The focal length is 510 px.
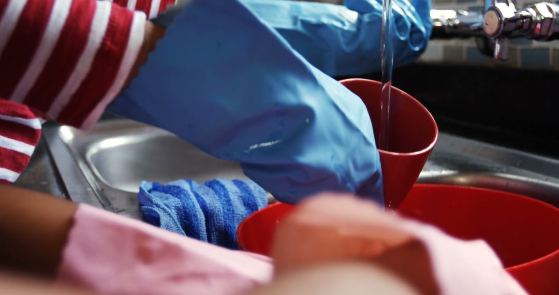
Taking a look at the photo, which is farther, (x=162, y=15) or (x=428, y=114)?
(x=428, y=114)

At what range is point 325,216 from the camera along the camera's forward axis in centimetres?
23

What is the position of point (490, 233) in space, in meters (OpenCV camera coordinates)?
(0.26, 0.11, 0.63)

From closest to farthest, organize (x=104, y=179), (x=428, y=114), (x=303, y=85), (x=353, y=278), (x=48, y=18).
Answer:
(x=353, y=278) → (x=48, y=18) → (x=303, y=85) → (x=428, y=114) → (x=104, y=179)

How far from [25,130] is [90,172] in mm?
245

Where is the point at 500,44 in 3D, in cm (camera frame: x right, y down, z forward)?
(33, -15, 75)

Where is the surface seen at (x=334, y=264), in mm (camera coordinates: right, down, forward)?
(24, 52, 225)

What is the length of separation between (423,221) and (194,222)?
290mm

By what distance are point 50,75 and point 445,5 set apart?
1.01m

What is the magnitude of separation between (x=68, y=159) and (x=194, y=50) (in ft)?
2.00

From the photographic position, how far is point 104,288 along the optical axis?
290 mm

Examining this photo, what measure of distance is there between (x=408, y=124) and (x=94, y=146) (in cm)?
73

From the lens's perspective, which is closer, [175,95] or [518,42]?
[175,95]

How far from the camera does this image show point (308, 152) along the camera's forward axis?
0.42 m

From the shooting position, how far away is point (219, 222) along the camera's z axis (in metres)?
0.65

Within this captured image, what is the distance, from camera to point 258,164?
0.45 m

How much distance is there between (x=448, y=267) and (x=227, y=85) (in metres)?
0.24

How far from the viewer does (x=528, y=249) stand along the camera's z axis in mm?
583

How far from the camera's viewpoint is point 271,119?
1.38ft

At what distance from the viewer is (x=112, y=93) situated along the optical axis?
396mm

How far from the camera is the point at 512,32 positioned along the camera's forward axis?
72 cm

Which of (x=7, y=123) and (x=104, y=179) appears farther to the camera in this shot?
(x=104, y=179)

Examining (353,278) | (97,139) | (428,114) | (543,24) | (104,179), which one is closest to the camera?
(353,278)
